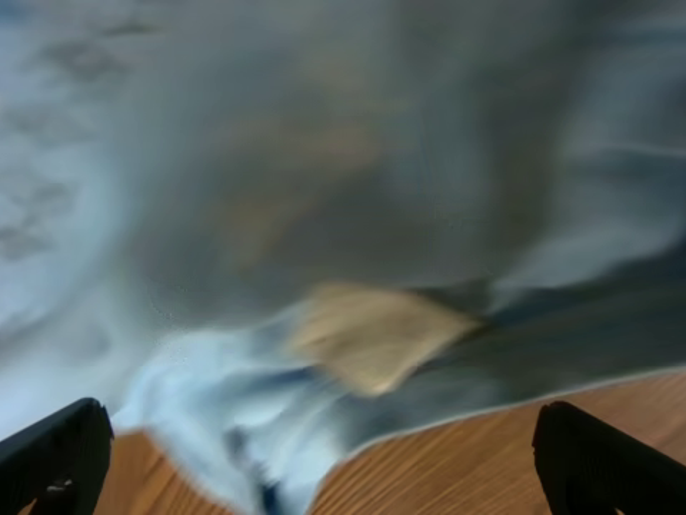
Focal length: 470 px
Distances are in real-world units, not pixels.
How far from the spot at pixel (516, 467) is the spot at pixel (512, 289)?

About 8.5 cm.

Next: depth of the spot at pixel (7, 118) minus depth of the spot at pixel (650, 112).

About 4.0 cm.

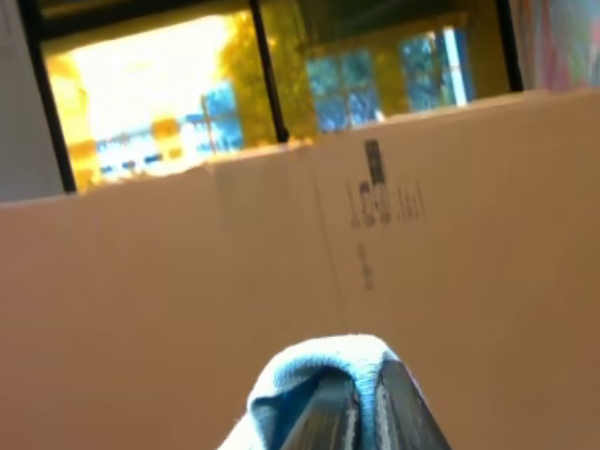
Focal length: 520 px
How far from the spot at pixel (556, 308) is the spot at pixel (450, 43)?

About 314.2 cm.

Next: depth of the spot at pixel (58, 101) minus depth of the spot at pixel (233, 412).

About 280.5 cm.

